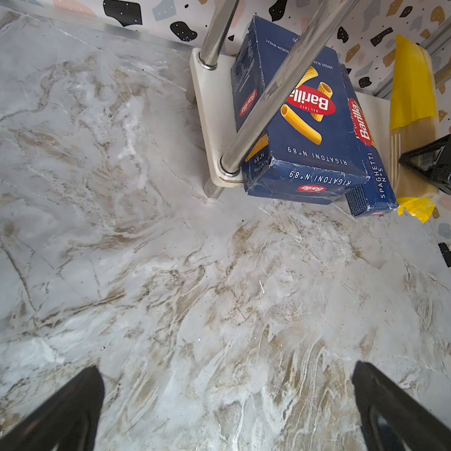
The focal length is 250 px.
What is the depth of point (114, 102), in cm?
35.1
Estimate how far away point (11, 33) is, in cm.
32.2
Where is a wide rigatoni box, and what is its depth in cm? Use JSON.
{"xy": [303, 163], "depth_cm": 26.9}
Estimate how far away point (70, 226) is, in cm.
28.0
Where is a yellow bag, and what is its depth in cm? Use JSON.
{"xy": [413, 105], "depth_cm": 40.4}
